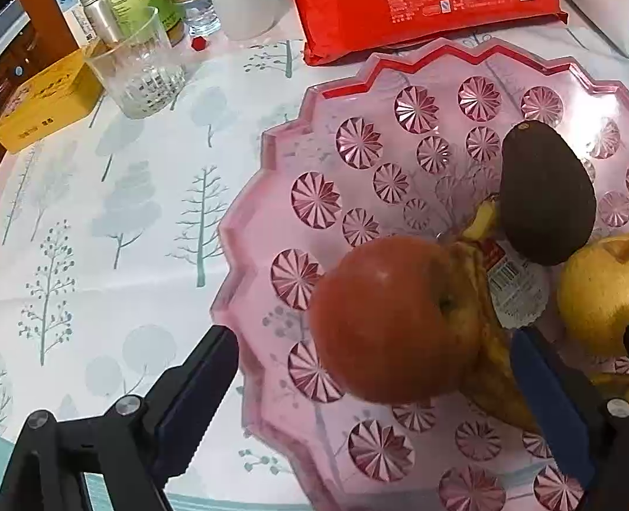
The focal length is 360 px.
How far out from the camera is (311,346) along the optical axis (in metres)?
0.152

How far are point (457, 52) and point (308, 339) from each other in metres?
0.183

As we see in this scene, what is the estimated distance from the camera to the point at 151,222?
0.255 meters

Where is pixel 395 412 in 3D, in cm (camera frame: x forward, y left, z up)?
(14.7, -3.4, -7.0)

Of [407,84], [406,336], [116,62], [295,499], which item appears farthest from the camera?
[116,62]

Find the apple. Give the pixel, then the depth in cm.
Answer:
(396,316), 11.6 cm

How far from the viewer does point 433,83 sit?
19.3 centimetres

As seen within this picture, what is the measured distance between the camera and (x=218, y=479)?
0.574 feet

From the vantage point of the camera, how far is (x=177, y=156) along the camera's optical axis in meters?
0.280

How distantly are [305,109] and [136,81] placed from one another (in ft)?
0.687

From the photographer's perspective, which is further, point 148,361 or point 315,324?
point 148,361

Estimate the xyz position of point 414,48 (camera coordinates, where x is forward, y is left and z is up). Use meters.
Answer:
(0.277, -0.084, 0.185)

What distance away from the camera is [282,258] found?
16.4cm

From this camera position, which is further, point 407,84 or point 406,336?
point 407,84

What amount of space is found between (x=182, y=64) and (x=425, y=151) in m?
0.295

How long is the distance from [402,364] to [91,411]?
8.69 inches

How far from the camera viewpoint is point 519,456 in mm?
125

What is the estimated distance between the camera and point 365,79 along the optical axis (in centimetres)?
18.5
